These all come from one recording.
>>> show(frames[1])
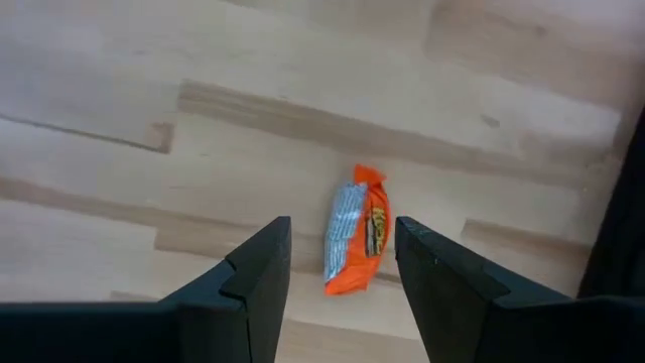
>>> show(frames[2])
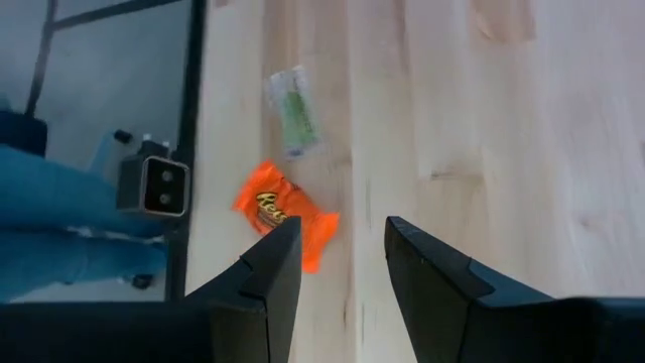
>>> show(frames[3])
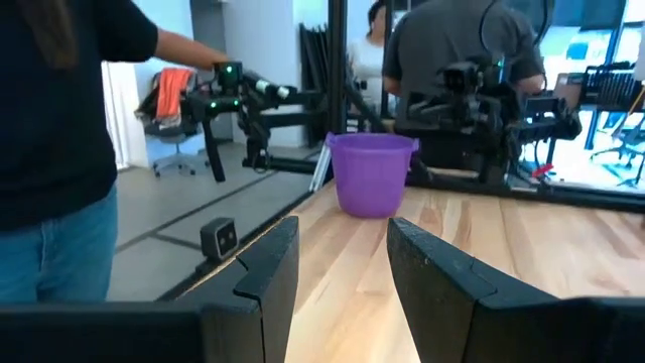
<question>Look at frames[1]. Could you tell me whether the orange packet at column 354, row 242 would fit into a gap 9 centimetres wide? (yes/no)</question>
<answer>Yes.</answer>
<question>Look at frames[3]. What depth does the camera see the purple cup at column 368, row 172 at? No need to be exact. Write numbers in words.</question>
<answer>Fifty-five centimetres.</answer>
